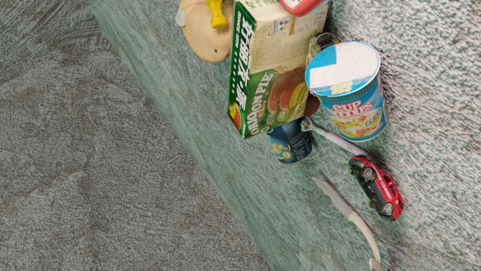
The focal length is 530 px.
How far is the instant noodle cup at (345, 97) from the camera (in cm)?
69.7
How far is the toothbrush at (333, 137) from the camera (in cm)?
93.3
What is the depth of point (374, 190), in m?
0.820
